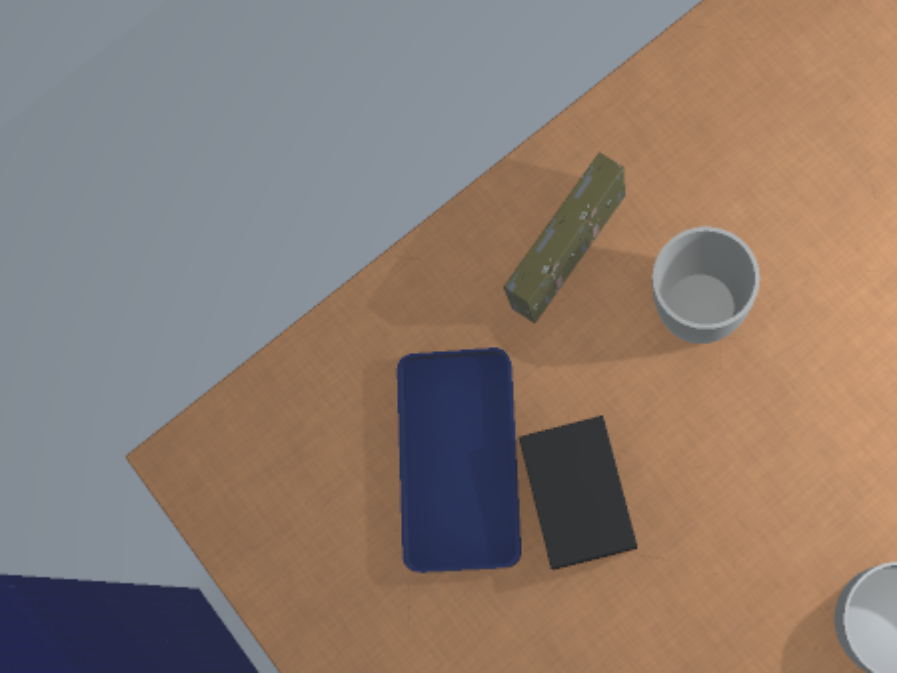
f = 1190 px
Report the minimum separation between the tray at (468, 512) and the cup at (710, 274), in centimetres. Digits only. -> 14.6
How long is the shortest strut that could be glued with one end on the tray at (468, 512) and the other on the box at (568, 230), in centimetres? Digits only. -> 4.1
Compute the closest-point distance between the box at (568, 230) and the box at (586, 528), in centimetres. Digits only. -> 10.9
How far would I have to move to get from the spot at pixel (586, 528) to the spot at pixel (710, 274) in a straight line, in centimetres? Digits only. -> 27.4
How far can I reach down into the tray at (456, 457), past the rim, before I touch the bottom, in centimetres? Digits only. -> 1.7
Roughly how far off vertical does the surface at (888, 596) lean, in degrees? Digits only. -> 90
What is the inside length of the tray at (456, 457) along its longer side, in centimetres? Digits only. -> 20.1
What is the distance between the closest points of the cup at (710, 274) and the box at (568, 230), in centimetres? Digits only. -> 7.6
